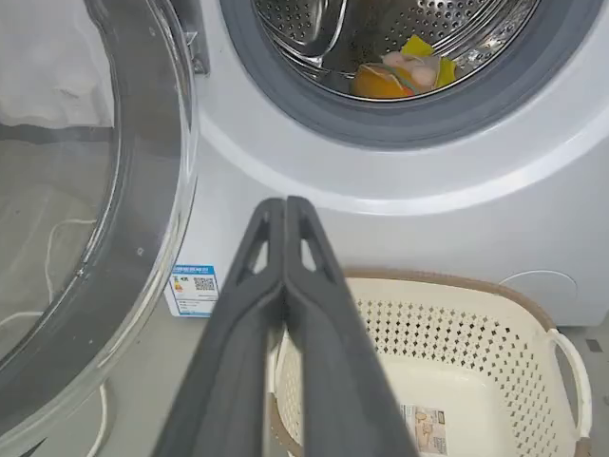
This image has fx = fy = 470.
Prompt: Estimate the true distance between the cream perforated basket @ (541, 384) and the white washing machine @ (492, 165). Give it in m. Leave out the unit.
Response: 0.243

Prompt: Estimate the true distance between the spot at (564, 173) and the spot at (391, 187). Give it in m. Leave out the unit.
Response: 0.181

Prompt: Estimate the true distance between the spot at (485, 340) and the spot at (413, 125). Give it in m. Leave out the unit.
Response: 0.300

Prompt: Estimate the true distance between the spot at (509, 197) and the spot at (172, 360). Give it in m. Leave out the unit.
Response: 0.502

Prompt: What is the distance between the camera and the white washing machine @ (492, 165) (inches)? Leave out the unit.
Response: 20.0

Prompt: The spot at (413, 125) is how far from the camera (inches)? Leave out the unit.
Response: 19.2

